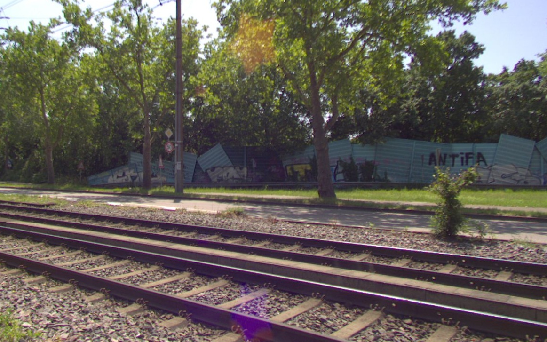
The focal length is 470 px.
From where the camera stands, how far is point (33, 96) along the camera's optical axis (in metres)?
31.0

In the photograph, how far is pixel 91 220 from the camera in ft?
42.4

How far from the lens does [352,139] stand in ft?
145

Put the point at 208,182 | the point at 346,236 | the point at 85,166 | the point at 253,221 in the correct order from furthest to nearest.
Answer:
the point at 85,166 → the point at 208,182 → the point at 253,221 → the point at 346,236

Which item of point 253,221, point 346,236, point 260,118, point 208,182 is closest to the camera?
point 346,236

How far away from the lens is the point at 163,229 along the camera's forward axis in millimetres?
11284

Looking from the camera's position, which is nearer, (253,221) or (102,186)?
(253,221)

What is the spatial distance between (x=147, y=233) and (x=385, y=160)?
117ft

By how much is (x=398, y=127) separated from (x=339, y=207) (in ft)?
89.8

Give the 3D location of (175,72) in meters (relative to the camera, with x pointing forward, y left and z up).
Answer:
(28.13, 6.03, 5.89)

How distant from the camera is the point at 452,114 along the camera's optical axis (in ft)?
165

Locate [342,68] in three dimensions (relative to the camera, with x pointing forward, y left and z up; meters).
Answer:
(22.08, -3.05, 4.52)

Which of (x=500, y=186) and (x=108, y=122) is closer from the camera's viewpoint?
(x=500, y=186)

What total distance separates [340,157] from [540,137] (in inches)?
682

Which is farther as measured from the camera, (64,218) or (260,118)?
(260,118)

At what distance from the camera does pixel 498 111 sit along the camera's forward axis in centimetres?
4790

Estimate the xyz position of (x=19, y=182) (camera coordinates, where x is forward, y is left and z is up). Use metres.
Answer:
(57.04, 33.03, -1.51)

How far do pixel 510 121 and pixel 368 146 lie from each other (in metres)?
12.4

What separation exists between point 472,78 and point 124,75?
32388 millimetres

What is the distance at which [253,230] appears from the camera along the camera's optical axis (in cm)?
1128

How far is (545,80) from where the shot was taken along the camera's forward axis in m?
47.0

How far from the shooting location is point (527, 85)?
147 feet

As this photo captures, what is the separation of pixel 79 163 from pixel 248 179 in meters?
19.4
